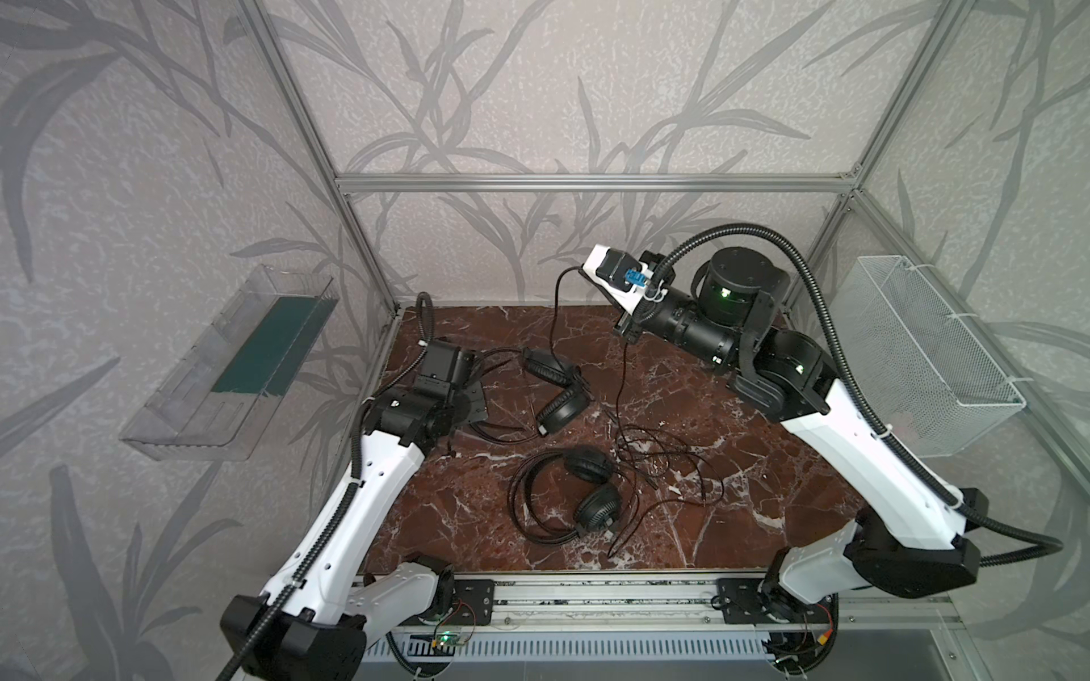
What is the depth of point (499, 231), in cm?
108.6
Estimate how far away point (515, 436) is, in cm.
96.8
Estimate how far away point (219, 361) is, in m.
0.673
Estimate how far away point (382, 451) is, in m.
0.467
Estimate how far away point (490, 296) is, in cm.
126.0
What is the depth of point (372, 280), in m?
1.154
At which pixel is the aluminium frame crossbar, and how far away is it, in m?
(348, 185), 0.956 m
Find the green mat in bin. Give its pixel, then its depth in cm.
(282, 349), 65.5 cm
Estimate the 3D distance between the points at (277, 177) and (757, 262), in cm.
88.8
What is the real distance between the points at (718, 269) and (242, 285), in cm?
78.3
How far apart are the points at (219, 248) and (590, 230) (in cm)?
76.1
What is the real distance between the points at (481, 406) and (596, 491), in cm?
29.0
